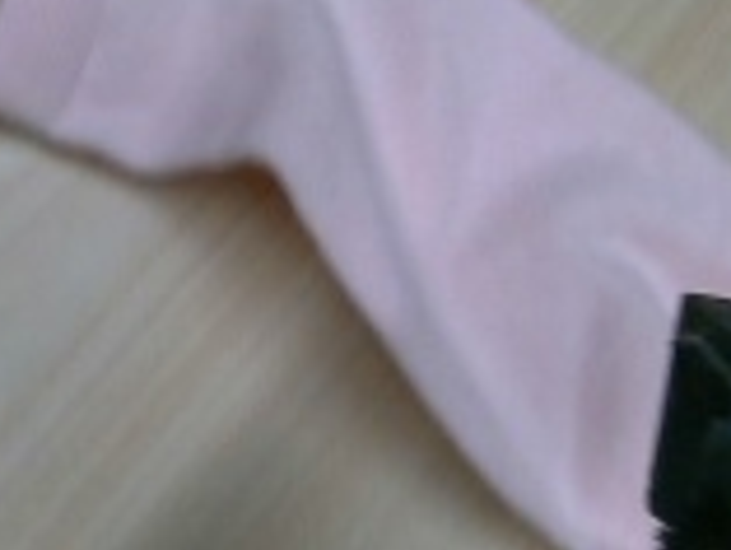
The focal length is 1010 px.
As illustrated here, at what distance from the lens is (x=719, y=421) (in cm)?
9.1

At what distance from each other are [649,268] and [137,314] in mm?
89

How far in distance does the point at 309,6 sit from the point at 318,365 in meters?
0.064

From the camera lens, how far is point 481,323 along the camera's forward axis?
0.587 ft

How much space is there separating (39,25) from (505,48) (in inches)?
3.37

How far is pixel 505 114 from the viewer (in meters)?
0.191

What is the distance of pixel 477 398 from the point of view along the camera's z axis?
0.571ft

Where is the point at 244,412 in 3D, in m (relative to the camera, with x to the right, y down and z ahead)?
(-0.020, 0.023, 0.165)

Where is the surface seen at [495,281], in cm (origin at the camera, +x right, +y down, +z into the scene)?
(2.1, 0.1, 18.2)

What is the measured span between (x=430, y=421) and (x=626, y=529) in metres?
0.035

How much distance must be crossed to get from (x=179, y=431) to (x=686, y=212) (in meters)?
0.098

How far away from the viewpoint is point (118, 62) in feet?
0.593

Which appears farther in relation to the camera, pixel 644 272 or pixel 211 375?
pixel 644 272

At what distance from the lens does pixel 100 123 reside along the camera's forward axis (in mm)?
176

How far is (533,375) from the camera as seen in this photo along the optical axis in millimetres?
178

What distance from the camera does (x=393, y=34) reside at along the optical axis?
0.192 metres

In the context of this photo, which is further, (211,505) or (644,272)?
(644,272)

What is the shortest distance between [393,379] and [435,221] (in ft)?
0.098

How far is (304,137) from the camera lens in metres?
0.165

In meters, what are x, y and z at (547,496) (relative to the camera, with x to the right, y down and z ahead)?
(0.028, 0.036, 0.171)
